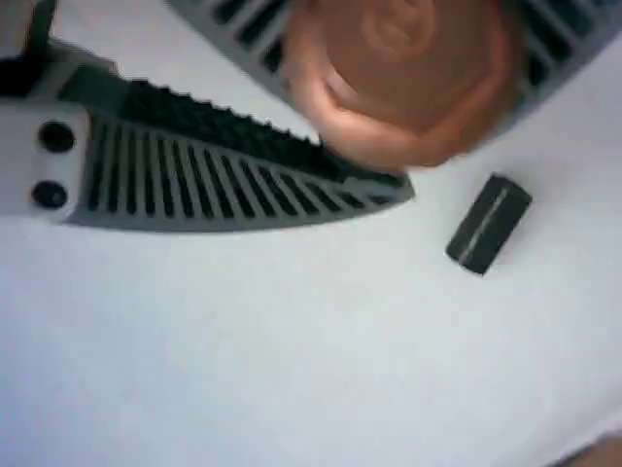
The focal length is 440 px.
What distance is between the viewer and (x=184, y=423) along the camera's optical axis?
0.300 m

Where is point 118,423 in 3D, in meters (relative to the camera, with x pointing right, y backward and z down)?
(-0.125, -0.303, 0.134)

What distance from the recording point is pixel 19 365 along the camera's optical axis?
31.0 cm

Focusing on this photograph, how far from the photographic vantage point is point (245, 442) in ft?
0.973

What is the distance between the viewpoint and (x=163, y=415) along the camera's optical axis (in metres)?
0.302

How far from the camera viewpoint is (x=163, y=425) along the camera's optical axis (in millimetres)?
301

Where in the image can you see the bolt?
[408,79]

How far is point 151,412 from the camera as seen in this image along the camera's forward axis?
0.303 m

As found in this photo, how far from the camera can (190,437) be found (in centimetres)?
29.8

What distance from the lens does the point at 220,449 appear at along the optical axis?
0.971 feet
